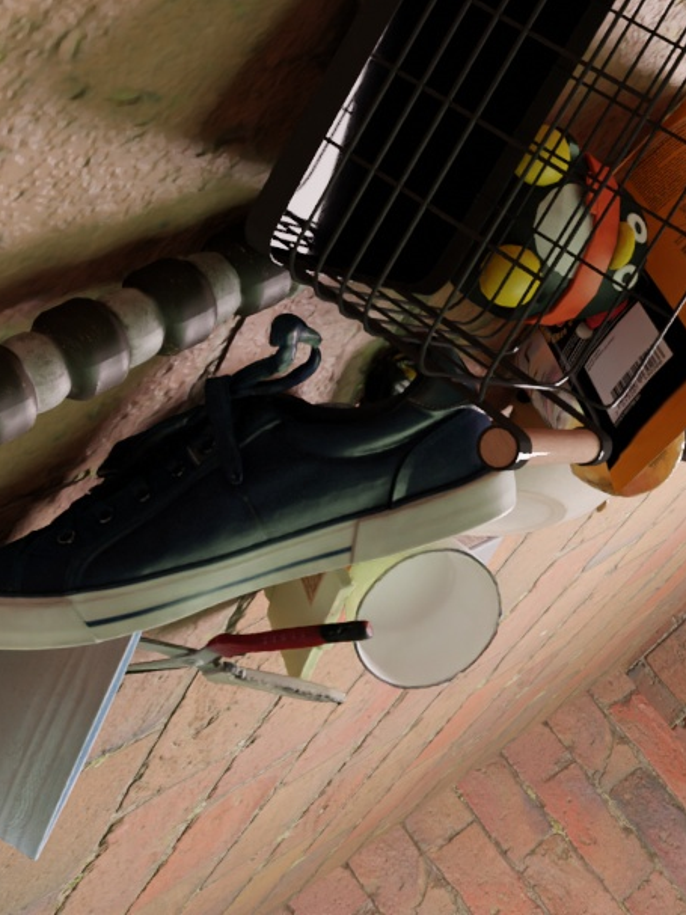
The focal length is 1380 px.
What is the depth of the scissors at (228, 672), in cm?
94.0
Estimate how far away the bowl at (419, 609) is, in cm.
101.6
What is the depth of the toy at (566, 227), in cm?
70.9
